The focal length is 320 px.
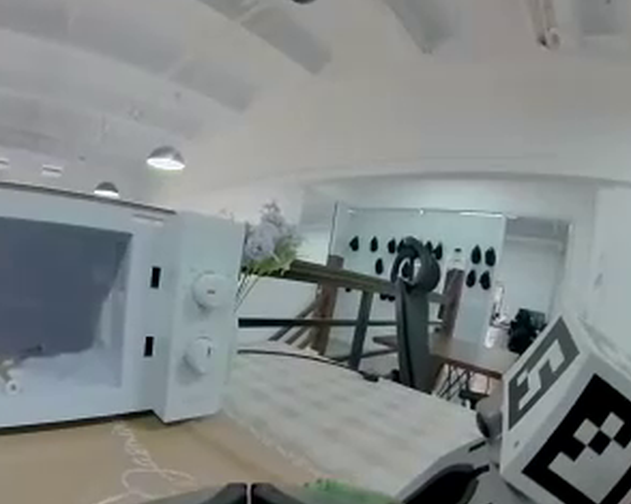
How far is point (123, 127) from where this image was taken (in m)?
4.869

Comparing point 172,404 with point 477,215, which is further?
point 477,215

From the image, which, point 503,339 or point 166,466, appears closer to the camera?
point 166,466

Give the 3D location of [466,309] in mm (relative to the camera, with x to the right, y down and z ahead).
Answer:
(2235, 771, 4666)

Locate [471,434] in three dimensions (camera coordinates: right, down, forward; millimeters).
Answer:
(282, 296, 491)

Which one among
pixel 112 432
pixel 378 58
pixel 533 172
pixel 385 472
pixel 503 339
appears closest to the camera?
pixel 112 432

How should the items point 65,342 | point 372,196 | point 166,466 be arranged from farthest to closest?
point 372,196 → point 65,342 → point 166,466

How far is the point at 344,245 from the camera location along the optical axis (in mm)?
5979

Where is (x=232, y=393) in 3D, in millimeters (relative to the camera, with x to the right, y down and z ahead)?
(-133, 233, 487)

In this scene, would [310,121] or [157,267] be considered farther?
[310,121]

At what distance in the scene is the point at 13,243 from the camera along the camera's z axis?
351 millimetres

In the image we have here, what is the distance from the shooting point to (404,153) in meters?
3.547

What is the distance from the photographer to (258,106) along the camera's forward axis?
4.882m

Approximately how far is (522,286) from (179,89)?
5.543m

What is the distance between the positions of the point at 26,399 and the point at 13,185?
0.218m

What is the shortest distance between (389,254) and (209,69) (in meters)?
3.858

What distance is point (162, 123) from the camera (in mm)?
4999

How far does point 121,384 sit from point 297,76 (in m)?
4.711

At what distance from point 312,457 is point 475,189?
177.49 inches

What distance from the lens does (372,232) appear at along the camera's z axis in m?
5.774

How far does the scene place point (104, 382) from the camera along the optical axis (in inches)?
12.00

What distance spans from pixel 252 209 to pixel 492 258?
11.639ft

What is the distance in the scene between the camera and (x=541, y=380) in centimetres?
14.3
